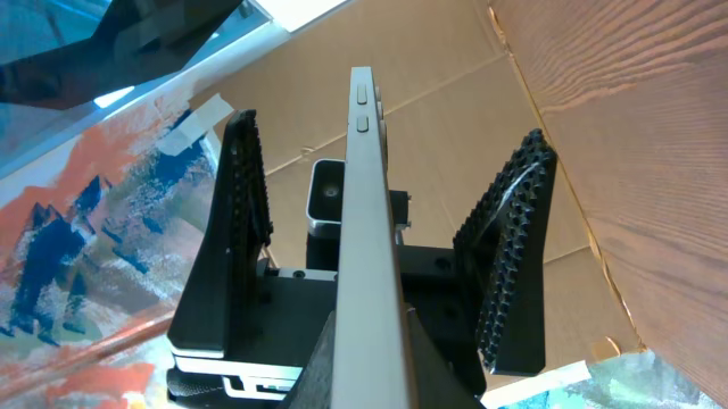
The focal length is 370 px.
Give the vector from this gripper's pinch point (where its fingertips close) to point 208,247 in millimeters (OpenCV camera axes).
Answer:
(-46, -21, 18)

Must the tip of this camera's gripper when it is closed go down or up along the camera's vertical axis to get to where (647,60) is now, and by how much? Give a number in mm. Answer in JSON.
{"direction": "up", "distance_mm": 162}

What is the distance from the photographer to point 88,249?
0.826 meters

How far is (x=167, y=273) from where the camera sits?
2.632ft

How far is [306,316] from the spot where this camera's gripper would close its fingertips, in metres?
0.063

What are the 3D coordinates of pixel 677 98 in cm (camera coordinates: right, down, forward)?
(27.1, -8.9, 31.3)

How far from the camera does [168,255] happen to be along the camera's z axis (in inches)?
31.33

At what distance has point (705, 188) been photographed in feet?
1.081

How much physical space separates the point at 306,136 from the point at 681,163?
0.554 metres

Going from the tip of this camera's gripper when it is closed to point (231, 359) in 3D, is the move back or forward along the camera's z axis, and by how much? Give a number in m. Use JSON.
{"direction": "forward", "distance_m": 0.027}

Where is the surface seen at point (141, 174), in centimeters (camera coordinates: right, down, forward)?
(-46.5, -6.0, 77.9)

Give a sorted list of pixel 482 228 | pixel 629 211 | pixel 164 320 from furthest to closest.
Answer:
pixel 164 320 > pixel 629 211 > pixel 482 228

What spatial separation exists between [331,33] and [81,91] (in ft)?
1.743

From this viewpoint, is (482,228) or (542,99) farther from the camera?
(542,99)

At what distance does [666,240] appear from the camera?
0.434 metres

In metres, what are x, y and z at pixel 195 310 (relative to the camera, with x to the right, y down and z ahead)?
(-0.052, 0.034, 0.115)

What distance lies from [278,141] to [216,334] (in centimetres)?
63.6

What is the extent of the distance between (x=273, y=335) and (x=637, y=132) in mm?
434

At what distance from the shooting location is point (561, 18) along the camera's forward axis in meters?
0.436

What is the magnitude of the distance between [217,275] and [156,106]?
772 millimetres

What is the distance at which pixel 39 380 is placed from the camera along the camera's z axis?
891 mm

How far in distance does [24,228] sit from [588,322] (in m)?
1.226

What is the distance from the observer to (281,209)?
740 mm

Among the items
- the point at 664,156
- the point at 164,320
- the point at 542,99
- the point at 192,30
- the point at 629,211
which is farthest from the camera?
the point at 164,320

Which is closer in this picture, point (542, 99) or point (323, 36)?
point (542, 99)

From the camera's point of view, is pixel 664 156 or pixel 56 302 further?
pixel 56 302

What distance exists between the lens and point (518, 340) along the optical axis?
0.388 feet
